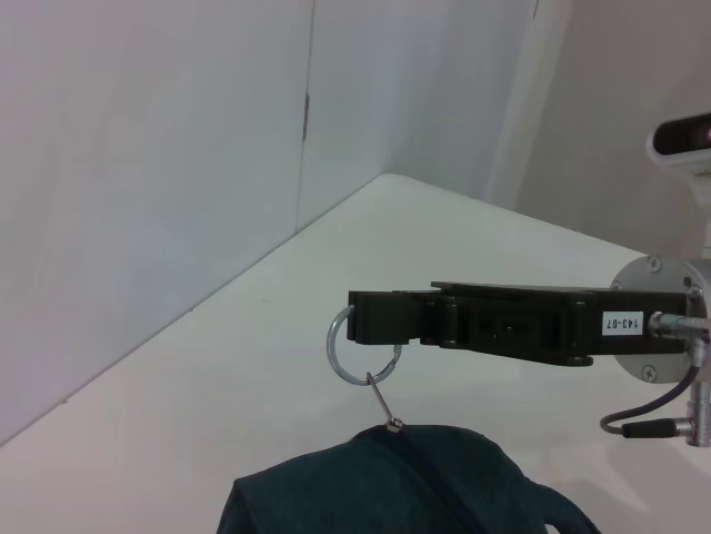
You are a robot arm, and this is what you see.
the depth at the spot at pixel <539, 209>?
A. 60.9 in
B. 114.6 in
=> A. 60.9 in
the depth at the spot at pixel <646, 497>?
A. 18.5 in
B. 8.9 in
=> A. 18.5 in
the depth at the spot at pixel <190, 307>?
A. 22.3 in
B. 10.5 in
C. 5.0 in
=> A. 22.3 in
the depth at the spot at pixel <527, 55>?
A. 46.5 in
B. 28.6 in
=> A. 46.5 in
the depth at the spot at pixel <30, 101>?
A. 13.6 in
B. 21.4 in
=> A. 13.6 in
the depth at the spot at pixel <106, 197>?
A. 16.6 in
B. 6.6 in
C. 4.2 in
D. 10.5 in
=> A. 16.6 in
